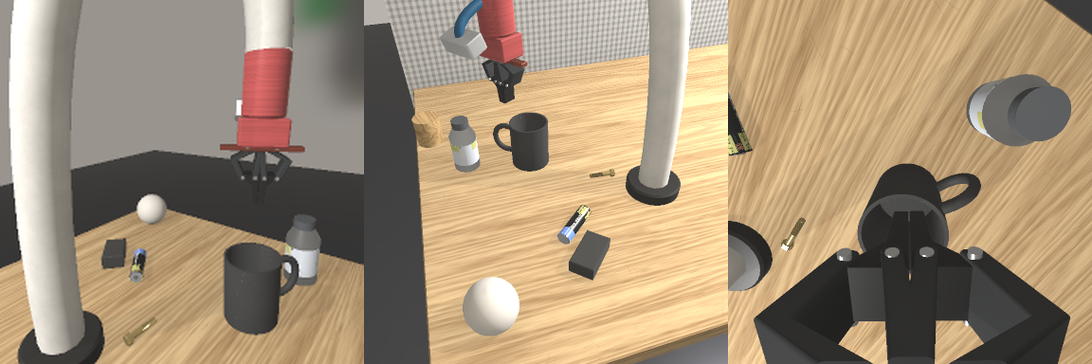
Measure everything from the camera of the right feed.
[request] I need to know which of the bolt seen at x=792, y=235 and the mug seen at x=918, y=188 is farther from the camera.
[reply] The bolt
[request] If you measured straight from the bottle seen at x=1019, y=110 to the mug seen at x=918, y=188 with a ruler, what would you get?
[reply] About 86 millimetres
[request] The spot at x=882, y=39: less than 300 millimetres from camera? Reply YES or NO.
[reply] YES
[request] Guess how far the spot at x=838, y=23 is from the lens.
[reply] About 205 millimetres
